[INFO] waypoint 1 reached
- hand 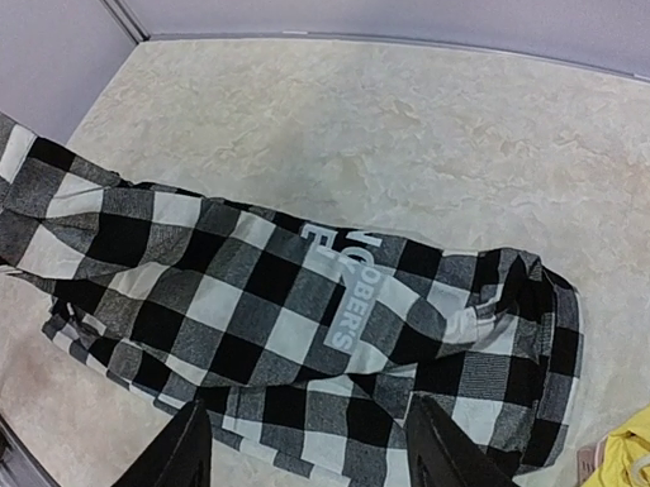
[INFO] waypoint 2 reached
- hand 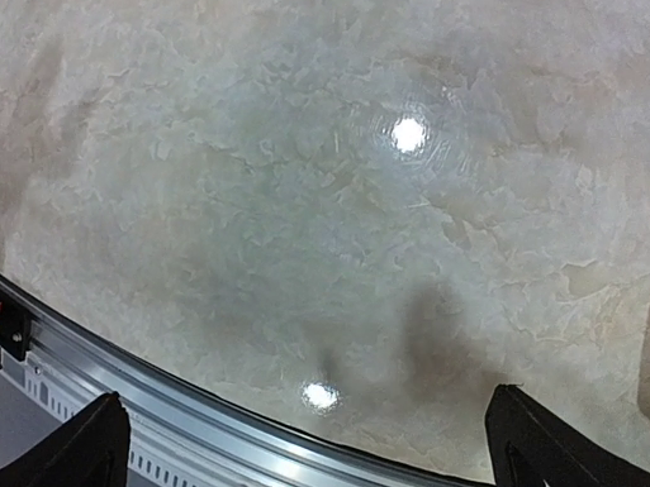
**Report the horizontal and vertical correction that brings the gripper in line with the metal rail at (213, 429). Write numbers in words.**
Left: eighty-five millimetres / down: two hundred fifty-nine millimetres.

